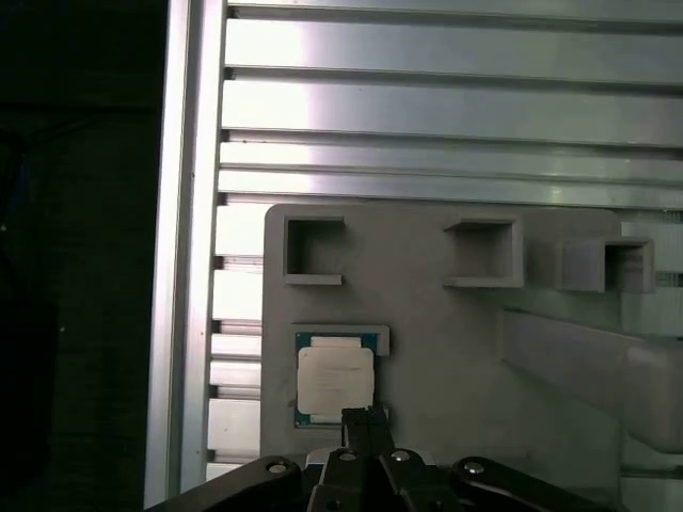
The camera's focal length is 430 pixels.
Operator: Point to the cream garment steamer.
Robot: no cream garment steamer in view
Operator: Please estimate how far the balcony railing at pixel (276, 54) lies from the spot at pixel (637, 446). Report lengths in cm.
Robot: not in frame
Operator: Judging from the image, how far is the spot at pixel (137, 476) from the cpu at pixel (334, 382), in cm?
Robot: 110.7 cm
